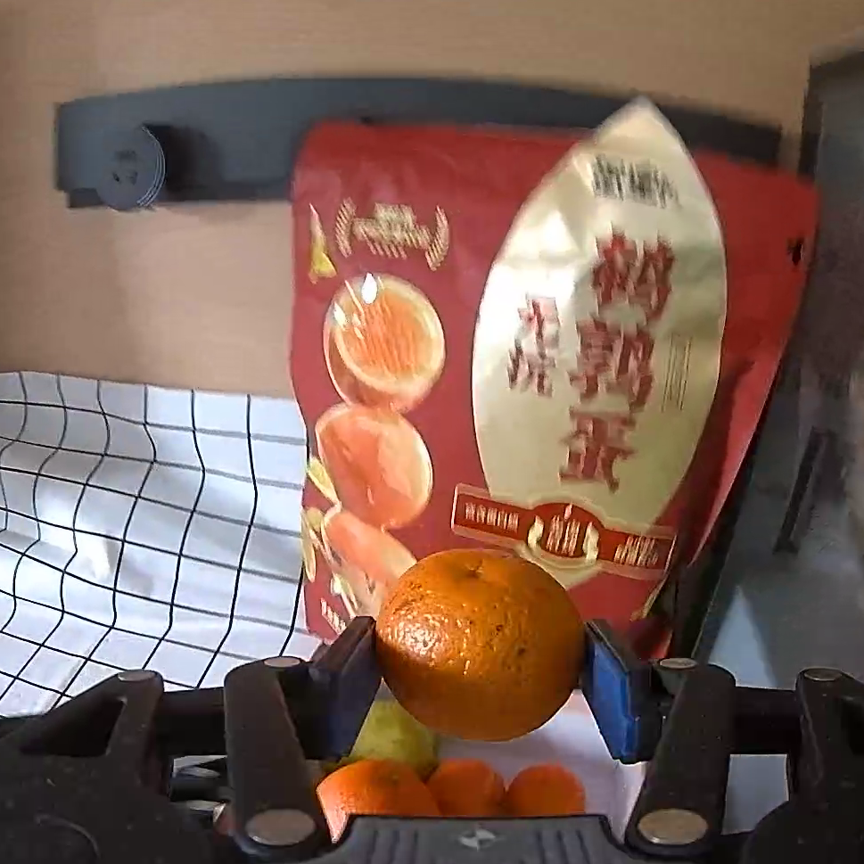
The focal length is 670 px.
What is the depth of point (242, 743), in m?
0.072
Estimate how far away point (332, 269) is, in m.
0.344
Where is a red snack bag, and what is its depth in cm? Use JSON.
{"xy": [541, 333], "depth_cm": 31.0}
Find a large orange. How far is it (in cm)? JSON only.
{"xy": [477, 631], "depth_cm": 11.7}
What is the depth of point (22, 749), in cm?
6.2
